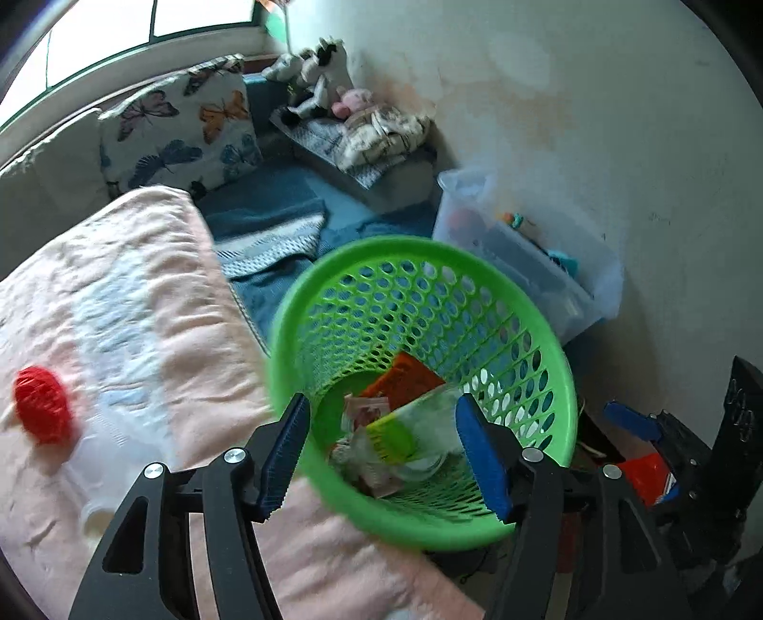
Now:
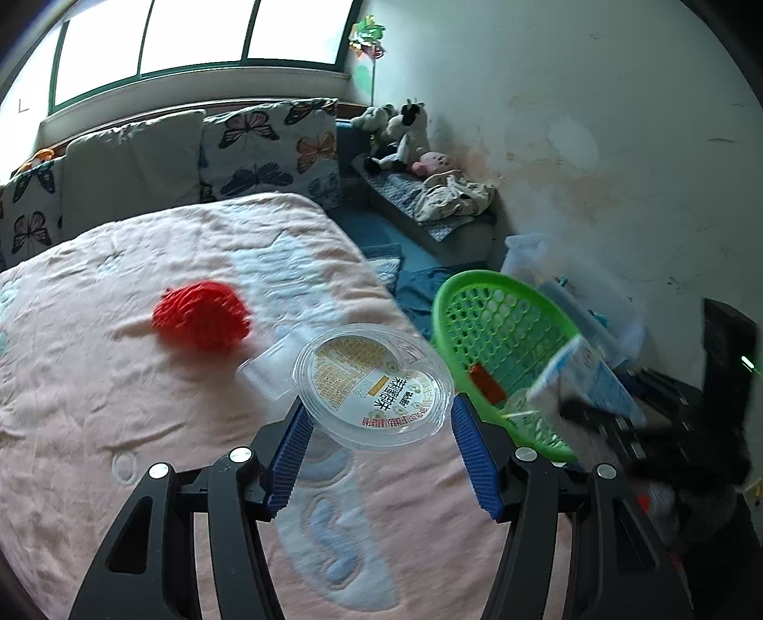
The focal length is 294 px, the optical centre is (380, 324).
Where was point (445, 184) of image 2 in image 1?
[370, 123]
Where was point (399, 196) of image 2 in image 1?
[321, 145]
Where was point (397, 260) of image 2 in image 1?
[319, 218]
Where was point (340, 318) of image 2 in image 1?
[155, 372]
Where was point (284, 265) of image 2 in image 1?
[117, 298]
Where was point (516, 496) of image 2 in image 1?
on the gripper
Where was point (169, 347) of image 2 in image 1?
[30, 438]
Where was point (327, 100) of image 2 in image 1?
[230, 59]
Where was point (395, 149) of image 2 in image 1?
[312, 94]
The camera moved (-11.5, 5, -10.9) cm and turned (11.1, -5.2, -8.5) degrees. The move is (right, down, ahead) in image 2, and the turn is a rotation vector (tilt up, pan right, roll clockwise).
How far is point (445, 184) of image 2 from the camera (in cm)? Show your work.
Same point in image 1: (370, 123)
Lens distortion: too large to triangulate
Depth by eye ≈ 100.4 cm
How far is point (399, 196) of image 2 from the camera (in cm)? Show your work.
Same point in image 1: (321, 145)
Lens distortion: too large to triangulate
Depth by eye ≈ 107.0 cm
